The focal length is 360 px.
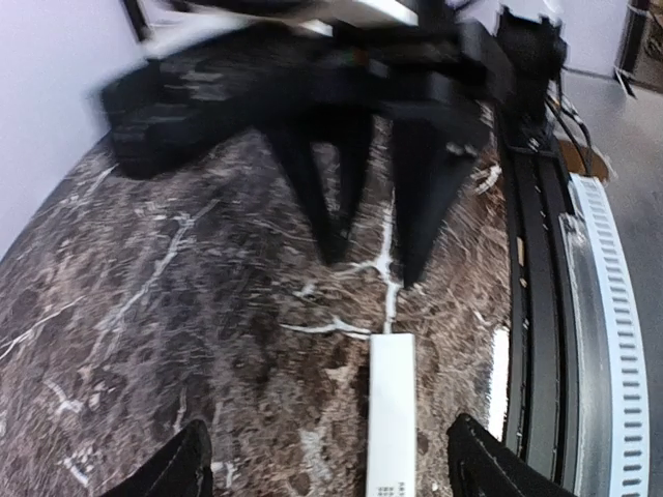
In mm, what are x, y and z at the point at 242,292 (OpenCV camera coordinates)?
(-71, 38, 308)

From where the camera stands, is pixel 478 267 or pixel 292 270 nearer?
pixel 478 267

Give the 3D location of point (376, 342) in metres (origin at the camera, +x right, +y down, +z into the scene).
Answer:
(0.036, 0.062, 0.233)

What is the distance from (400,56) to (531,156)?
33.7cm

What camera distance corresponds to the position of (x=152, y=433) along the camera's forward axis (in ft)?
0.772

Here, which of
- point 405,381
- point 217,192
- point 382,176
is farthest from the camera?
point 217,192

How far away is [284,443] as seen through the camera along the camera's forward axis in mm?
222

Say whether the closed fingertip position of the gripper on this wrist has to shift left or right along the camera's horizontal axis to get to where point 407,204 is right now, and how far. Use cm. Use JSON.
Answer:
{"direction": "right", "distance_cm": 2.8}

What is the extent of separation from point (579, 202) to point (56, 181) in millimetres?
820

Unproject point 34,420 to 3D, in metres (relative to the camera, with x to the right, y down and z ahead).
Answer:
(-0.290, 0.172, 0.246)

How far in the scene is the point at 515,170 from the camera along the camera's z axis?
13.68 inches

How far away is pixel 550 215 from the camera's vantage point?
30.1 cm

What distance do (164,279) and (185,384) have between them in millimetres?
119

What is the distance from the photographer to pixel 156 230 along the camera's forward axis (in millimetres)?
381

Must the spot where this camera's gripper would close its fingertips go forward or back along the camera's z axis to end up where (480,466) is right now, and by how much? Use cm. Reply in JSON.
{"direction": "back", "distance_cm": 2.3}

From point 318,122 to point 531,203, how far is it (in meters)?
0.273

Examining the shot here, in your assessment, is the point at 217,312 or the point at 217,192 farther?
the point at 217,192

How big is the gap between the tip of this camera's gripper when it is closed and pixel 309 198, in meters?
0.095

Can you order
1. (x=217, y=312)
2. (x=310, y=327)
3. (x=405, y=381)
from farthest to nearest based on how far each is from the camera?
(x=217, y=312), (x=310, y=327), (x=405, y=381)

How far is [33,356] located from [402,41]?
0.443m

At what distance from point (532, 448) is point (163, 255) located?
378mm

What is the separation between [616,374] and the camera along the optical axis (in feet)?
0.640

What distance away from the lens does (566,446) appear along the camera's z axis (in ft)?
0.587

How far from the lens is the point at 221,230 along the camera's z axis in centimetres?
36.2

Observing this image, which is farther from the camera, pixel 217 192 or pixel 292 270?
pixel 217 192

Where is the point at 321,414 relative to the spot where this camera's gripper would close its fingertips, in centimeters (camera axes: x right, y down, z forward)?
(-0.3, 6.1, 13.9)

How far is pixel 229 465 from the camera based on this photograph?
0.705ft
